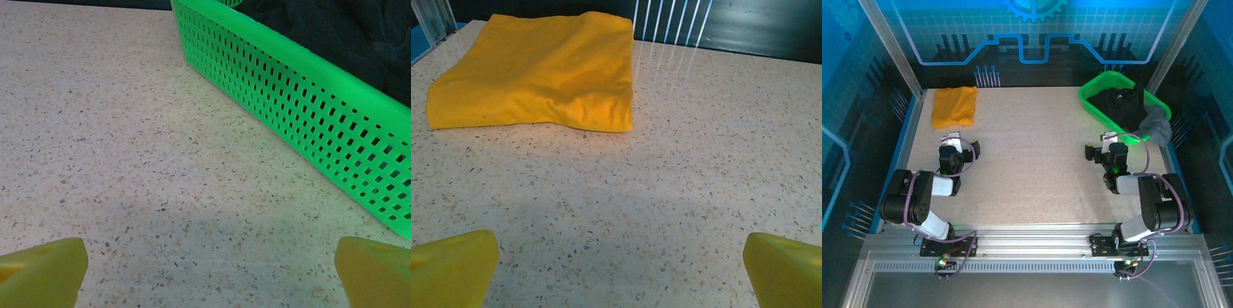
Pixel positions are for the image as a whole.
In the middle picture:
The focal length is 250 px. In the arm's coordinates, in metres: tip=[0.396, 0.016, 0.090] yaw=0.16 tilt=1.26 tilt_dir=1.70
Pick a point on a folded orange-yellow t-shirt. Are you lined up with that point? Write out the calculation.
Folded orange-yellow t-shirt: at (539, 70)
Going straight down, the gripper lands at: (604, 303)
Gap right in the picture: about -0.076 m
Gap up in the picture: about 0.183 m
Picture right, in the arm's axes = (cos(yaw), sin(yaw)) = (cos(0.16), sin(0.16)) = (0.987, 0.159)
Picture up, in the arm's axes = (-sin(yaw), cos(yaw)) = (-0.159, 0.987)
Move = gap right * picture right + gap up * picture up = -0.076 * (0.987, 0.159) + 0.183 * (-0.159, 0.987) = (-0.104, 0.169) m
Goal = tip + move = (0.396, 0.016) + (-0.104, 0.169) = (0.292, 0.185) m
Length of the move = sqrt((-0.104)^2 + 0.169^2) = 0.198 m
Lined up (within 0.02 m)? 0.198 >= 0.02, so no
